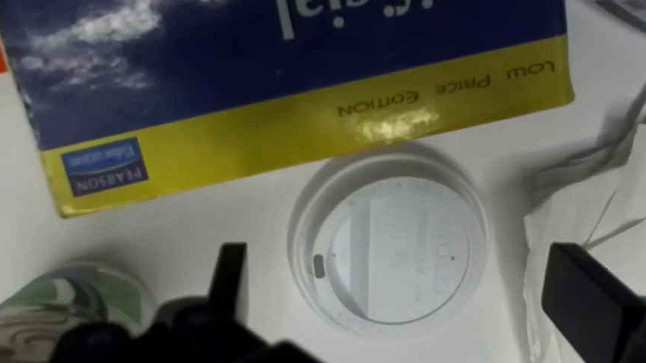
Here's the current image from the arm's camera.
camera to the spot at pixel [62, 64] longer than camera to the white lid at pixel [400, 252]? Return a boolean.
False

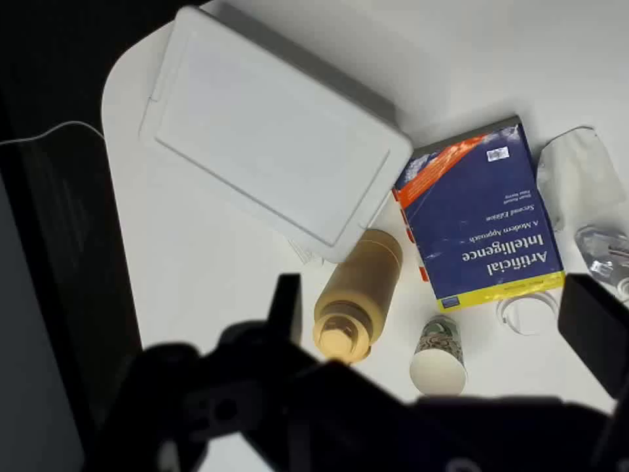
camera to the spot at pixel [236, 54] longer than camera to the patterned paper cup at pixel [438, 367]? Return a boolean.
False

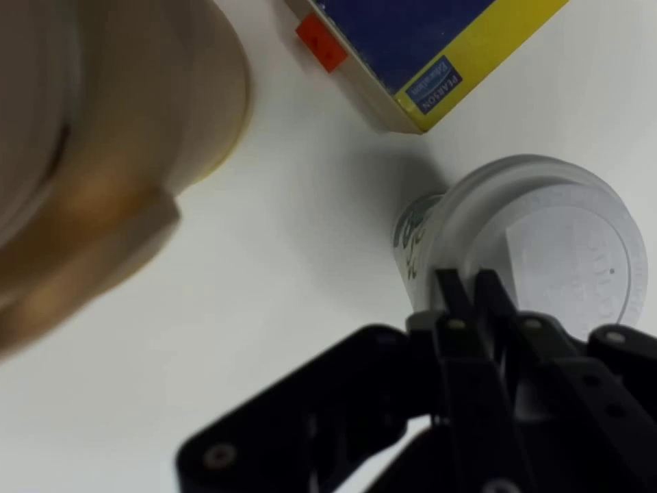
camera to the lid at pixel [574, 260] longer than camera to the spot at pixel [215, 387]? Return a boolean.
False

